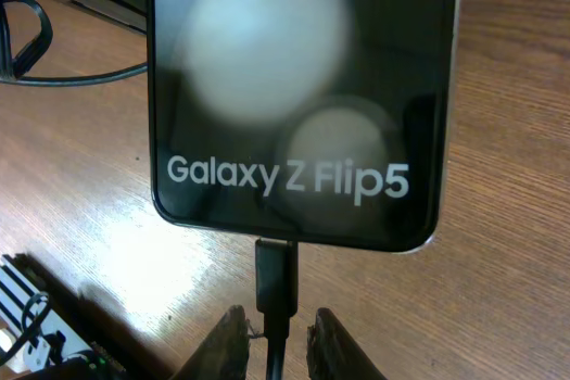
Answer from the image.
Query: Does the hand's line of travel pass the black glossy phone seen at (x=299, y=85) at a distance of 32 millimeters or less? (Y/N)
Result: N
